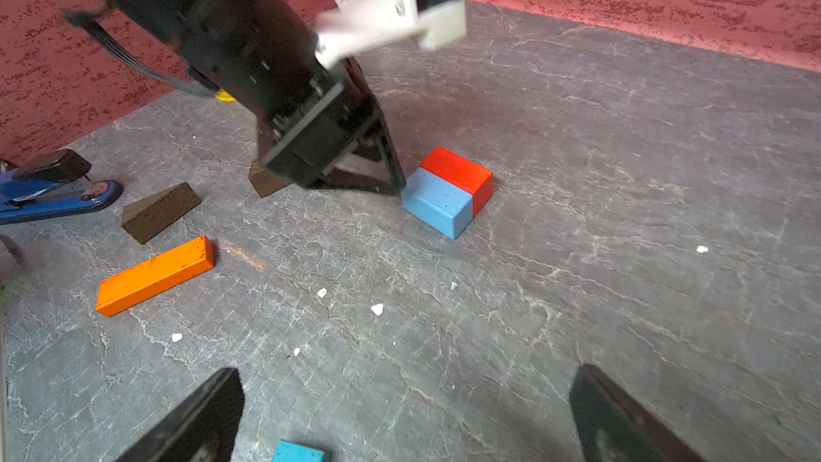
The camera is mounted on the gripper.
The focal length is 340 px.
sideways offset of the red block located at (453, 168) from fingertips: Right: 4.3 cm
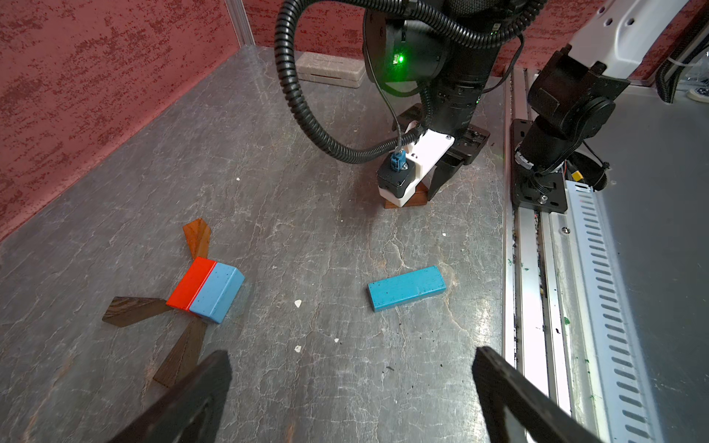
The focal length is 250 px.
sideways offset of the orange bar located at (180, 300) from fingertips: Left: 19.6 cm
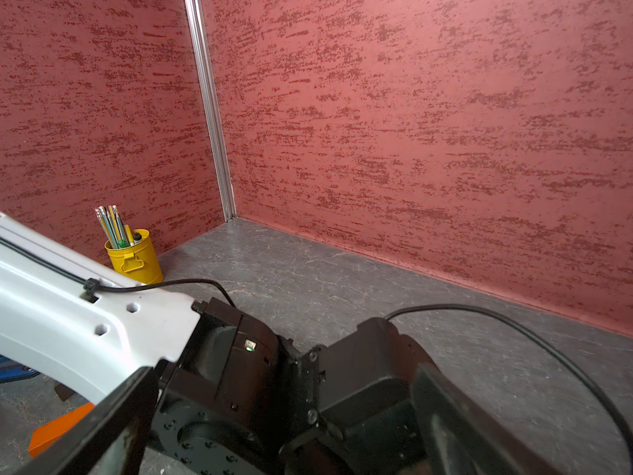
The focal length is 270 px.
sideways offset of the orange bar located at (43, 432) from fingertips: Left: 31.0 cm
